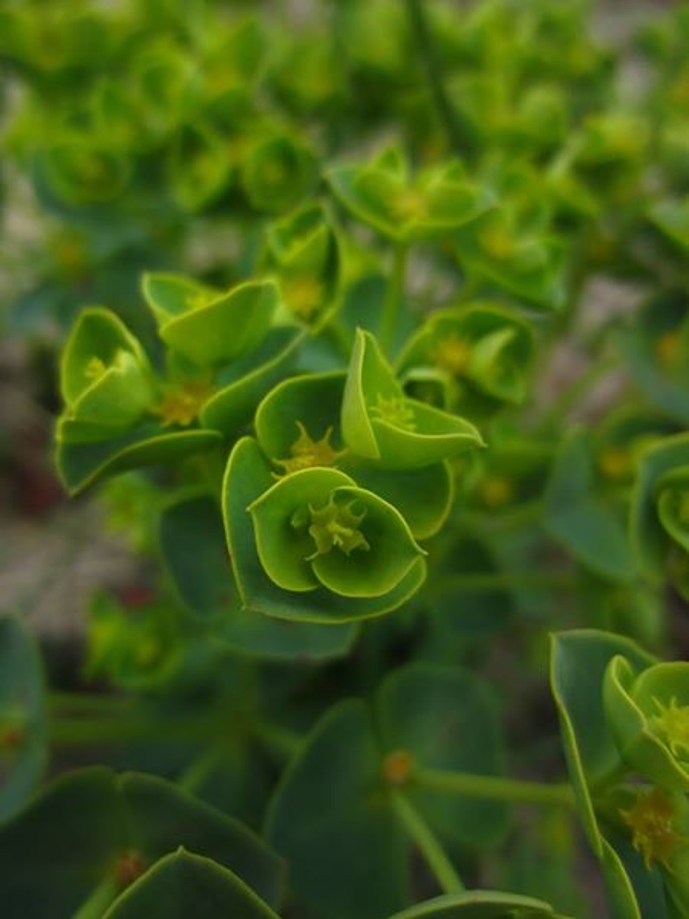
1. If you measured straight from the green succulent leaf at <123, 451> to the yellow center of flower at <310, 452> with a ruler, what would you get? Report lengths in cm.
1.5 cm
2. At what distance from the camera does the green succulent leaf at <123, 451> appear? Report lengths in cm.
12.2 cm
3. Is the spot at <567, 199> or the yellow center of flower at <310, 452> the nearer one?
the yellow center of flower at <310, 452>
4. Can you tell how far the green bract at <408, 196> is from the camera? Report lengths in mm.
143 mm
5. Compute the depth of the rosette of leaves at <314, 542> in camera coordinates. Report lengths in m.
0.121 m
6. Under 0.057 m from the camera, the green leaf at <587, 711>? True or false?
false
